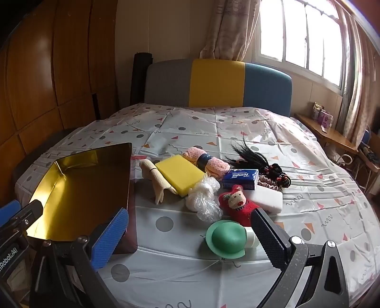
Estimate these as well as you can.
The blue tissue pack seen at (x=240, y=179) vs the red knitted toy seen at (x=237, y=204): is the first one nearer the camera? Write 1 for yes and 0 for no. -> 0
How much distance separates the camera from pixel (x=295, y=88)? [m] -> 0.929 m
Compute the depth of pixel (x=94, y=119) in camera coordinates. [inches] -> 43.8 in
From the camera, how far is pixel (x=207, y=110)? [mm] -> 917 mm
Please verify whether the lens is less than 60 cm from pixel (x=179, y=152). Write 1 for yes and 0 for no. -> 1
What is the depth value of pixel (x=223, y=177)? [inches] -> 12.6 in
